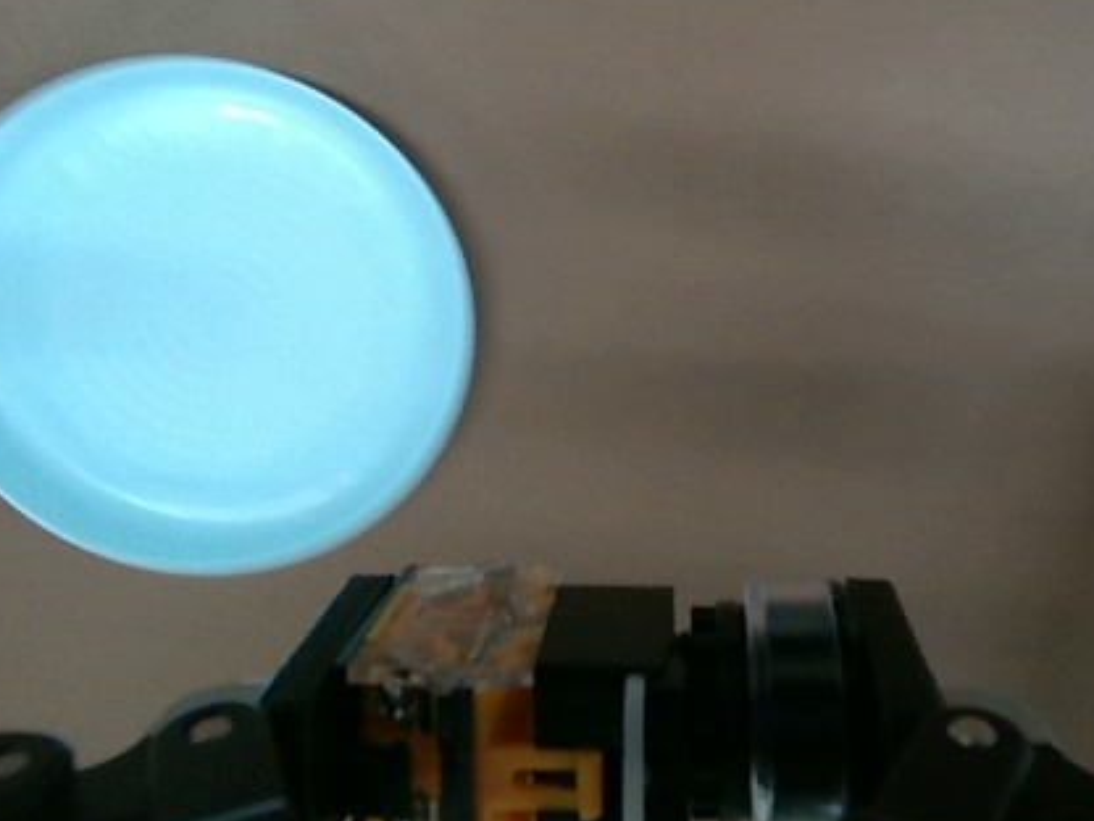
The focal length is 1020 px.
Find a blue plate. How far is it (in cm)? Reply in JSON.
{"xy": [190, 311], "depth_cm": 36.7}
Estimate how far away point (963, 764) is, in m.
0.106
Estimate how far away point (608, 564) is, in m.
0.419
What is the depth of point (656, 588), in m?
0.144
